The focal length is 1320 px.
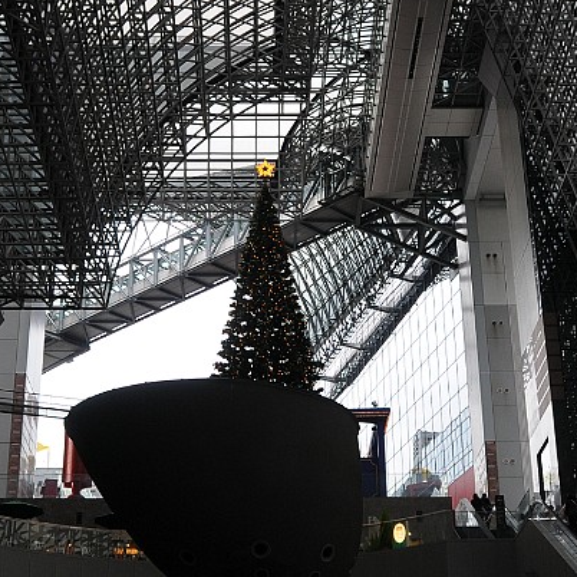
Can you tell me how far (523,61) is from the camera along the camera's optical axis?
45.4 m

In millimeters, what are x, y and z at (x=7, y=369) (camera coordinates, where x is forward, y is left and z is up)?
(63492, 13527, -3906)

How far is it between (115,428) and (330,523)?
356 cm

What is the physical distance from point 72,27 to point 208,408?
20947 mm

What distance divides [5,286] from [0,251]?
2580 millimetres

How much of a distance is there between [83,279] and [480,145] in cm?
1764

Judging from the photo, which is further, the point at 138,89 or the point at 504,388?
the point at 504,388

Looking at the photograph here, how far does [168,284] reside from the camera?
227 feet

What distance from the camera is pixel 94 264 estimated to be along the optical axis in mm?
50329

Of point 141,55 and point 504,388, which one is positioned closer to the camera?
point 141,55

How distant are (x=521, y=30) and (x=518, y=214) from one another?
7639mm

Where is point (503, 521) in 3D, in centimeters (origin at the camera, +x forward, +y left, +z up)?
(3341, -540, -587)

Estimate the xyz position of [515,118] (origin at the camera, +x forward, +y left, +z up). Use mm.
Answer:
(49797, -8582, 6421)

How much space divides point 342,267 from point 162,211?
44.6ft

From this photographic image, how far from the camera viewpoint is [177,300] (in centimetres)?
6982

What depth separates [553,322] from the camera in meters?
45.7

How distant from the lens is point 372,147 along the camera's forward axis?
50459mm

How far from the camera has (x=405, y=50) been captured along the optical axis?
41051mm

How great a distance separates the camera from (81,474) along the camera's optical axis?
4422 cm

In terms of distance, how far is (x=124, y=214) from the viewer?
168 feet

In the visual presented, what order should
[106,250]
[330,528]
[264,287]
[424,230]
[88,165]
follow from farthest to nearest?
1. [424,230]
2. [106,250]
3. [88,165]
4. [264,287]
5. [330,528]

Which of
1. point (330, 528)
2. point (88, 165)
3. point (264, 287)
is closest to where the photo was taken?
point (330, 528)
